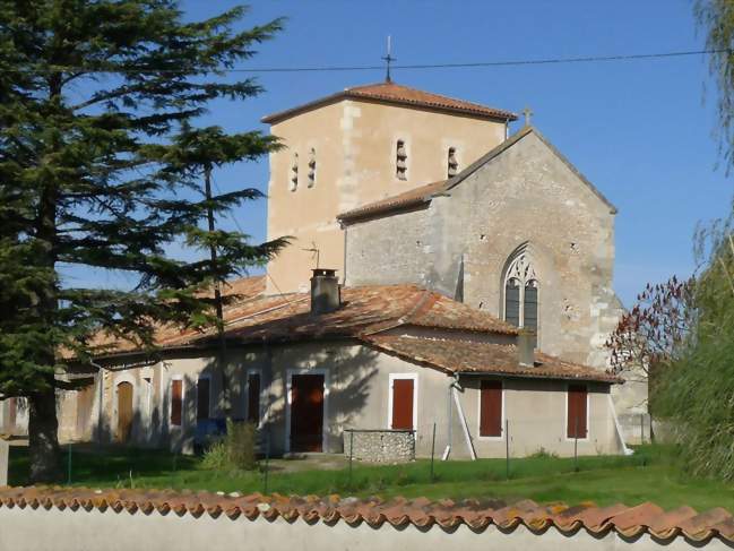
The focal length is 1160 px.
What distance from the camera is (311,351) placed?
32.1 meters

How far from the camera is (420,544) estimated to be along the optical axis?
9414 millimetres

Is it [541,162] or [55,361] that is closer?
[55,361]

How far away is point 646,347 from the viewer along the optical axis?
3790cm

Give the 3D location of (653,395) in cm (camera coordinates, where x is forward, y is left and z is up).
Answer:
(1940, -477, -200)

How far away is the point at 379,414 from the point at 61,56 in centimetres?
1271

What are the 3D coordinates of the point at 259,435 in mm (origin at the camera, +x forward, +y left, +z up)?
(32376, 2991, -4439)

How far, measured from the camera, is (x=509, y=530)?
8.73m

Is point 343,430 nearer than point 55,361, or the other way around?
point 55,361

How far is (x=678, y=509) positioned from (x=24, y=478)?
1927 centimetres

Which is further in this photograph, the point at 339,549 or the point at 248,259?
the point at 248,259

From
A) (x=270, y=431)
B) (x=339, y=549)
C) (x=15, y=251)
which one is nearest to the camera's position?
(x=339, y=549)

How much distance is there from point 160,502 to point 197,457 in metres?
19.0

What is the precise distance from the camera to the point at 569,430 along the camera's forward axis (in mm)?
32622

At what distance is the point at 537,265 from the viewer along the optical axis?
38.3 meters

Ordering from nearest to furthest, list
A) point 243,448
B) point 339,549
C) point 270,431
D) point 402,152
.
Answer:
point 339,549, point 243,448, point 270,431, point 402,152

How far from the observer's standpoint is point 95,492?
41.5ft

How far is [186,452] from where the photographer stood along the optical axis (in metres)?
34.6

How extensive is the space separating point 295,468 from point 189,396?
11.1 m

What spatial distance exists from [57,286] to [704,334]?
12.1m

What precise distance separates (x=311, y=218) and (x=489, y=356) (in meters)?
13.1

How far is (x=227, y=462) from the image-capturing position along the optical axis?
2585 cm

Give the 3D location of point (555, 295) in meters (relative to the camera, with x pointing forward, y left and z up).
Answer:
(38.59, -6.27, -0.68)
